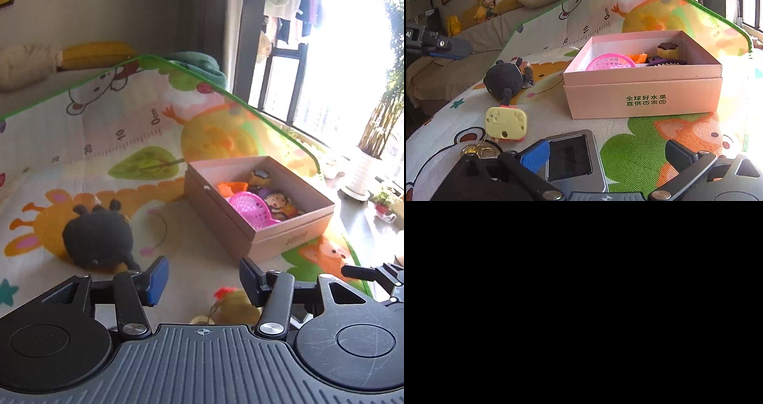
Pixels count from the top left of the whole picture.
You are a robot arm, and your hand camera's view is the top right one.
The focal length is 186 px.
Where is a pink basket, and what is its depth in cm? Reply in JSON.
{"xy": [610, 62], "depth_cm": 28.9}
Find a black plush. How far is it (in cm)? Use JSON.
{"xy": [504, 80], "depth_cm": 30.3}
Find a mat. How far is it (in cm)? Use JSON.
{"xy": [629, 153], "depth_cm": 19.0}
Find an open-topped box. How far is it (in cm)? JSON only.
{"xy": [641, 98], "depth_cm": 22.1}
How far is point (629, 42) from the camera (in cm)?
37.5
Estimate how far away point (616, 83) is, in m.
0.22
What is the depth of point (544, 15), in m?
0.81
